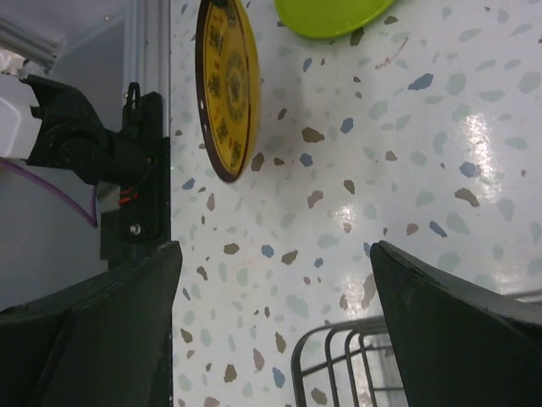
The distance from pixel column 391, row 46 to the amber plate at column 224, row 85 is 0.16 meters.
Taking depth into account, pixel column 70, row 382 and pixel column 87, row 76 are 0.60 meters apart.
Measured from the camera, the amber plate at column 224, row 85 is 0.28 meters away.
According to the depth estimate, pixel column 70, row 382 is 0.07 meters from the camera.
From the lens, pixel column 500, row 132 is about 0.26 meters away.
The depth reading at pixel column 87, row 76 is 0.55 meters.
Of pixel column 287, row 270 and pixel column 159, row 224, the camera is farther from pixel column 159, row 224.
